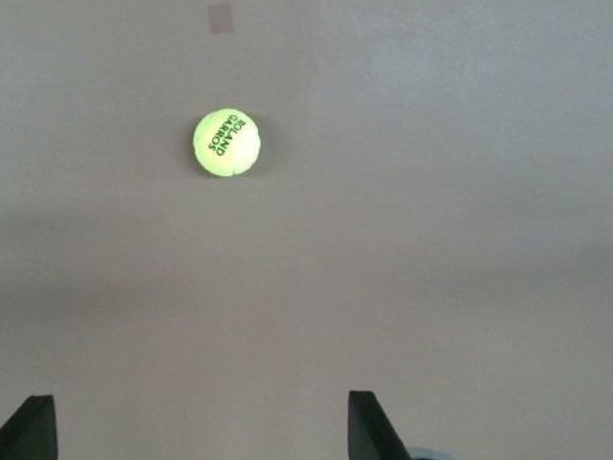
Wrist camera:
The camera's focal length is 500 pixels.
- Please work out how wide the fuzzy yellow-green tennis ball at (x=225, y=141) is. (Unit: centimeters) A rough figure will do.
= 7
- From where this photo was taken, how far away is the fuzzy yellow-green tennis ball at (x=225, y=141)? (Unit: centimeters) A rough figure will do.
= 48
